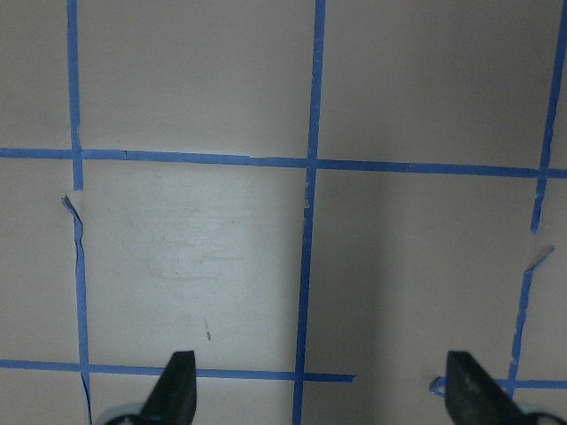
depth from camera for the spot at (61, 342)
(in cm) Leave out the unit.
45.7
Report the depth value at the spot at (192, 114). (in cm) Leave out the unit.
41.6
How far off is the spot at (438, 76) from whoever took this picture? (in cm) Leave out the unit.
41.0
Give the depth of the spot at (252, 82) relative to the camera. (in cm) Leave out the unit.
41.1
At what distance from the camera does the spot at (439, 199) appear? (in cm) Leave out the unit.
43.1
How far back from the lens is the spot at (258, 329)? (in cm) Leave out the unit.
45.5
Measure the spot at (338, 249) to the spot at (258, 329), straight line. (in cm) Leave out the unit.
12.7
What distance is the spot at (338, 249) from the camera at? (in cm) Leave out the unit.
44.0
